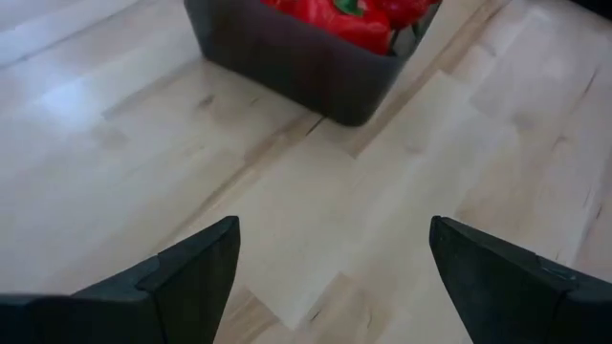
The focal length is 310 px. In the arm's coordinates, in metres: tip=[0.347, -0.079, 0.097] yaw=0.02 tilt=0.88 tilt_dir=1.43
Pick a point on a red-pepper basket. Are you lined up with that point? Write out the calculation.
Red-pepper basket: pixel (286, 57)
Where the gripper would land, going straight down: (294, 284)
Error right in the image ≈ -0.016 m
Error up in the image ≈ 0.156 m
Image right, in the arm's axes = (cos(yaw), sin(yaw)) = (cos(0.02), sin(0.02)) = (1.000, 0.020)
Image up, in the arm's axes = (-sin(yaw), cos(yaw)) = (-0.020, 1.000)
Move = error right × image right + error up × image up = -0.016 × (1.000, 0.020) + 0.156 × (-0.020, 1.000) = (-0.019, 0.156) m
New position = tip + move = (0.347, -0.079) + (-0.019, 0.156) = (0.328, 0.077) m
Length of the move = √((-0.019)² + 0.156²) = 0.157 m
Lined up (within 0.02 m)? 0.157 ≥ 0.02, so no
